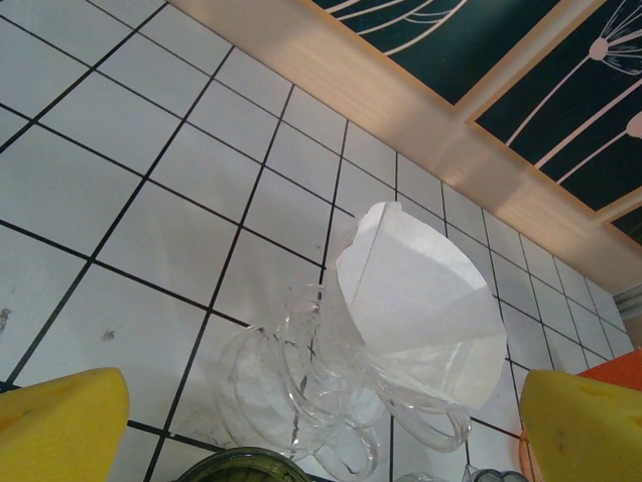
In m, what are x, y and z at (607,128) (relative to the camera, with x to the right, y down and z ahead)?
(0.429, -0.168, 0.595)

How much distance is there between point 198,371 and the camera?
0.999 feet

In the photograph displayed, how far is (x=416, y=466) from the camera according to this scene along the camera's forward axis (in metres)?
0.37

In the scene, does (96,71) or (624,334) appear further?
(624,334)

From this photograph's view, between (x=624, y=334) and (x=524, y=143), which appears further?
(x=624, y=334)

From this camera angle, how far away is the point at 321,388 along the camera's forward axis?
0.35 meters

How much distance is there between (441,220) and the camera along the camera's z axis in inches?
24.64

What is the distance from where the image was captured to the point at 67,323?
0.27m

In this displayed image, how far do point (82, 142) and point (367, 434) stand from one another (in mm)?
366

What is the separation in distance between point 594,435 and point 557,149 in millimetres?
674

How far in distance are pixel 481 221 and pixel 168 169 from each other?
1.738ft

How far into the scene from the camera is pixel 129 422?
0.862ft

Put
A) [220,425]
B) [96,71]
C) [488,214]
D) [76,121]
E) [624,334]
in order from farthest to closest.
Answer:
[624,334], [488,214], [96,71], [76,121], [220,425]

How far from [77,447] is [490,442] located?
18.21 inches

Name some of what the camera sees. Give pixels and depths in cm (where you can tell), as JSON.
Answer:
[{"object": "clear glass dripper", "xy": [300, 387]}, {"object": "white filter", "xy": [420, 302], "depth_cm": 23.6}]

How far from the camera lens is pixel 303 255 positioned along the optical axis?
42.9 centimetres

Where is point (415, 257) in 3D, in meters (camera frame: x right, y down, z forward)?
(0.054, 0.009, 0.226)

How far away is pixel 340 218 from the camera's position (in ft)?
1.62
